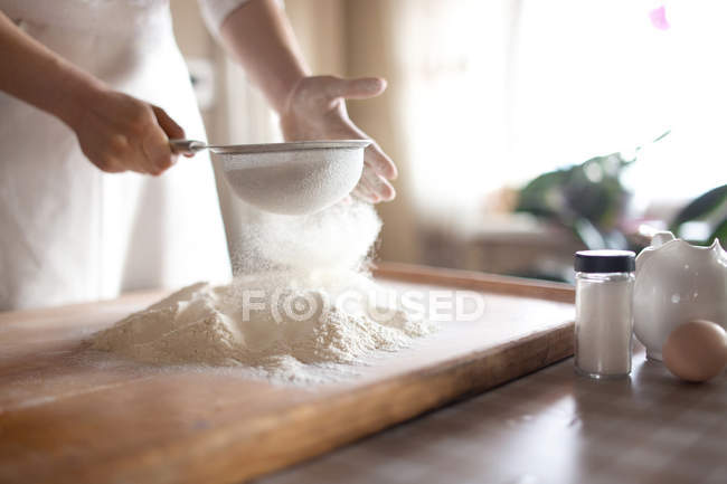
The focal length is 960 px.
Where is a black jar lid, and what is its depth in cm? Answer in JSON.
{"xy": [605, 262], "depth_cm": 74.2}
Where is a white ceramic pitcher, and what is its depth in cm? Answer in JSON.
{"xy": [677, 288], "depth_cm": 77.7}
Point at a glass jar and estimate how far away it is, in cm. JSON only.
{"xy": [604, 312], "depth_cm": 75.5}
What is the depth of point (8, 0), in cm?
98.7
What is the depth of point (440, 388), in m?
0.706
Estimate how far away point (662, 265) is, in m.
0.785
